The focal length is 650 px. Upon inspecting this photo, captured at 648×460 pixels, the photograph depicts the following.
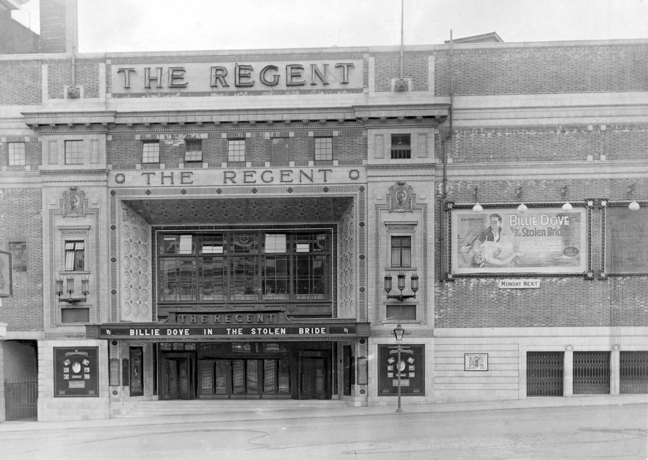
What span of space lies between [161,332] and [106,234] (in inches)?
189

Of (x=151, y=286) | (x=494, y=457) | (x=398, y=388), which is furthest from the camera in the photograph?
(x=151, y=286)

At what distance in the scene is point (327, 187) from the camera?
2711cm

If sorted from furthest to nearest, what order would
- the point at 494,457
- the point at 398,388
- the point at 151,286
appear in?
the point at 151,286, the point at 398,388, the point at 494,457

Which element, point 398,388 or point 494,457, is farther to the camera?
point 398,388

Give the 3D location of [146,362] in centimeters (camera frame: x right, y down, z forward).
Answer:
(-797, 594, 2902)

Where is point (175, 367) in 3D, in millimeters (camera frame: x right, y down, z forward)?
(-6797, 6264, 29609)

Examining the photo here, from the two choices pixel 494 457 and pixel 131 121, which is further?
pixel 131 121

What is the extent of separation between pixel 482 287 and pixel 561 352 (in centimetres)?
417

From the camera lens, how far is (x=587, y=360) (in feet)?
87.1

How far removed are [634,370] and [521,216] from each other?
7696mm

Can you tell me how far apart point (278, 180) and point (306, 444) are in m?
11.4

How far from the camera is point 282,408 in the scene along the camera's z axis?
2742 centimetres

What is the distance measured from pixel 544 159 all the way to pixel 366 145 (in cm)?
729

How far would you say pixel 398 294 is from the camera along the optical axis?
2669 centimetres

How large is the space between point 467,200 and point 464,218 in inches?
30.0

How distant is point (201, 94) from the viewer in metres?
27.4

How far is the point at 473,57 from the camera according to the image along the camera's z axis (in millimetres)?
26766

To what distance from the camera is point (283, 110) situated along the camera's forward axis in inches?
1057

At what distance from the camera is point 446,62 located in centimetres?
2688

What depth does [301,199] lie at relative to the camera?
90.0 feet

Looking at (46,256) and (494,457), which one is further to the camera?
(46,256)

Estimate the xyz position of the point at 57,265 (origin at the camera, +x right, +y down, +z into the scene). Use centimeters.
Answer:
(-1123, 152, 2734)
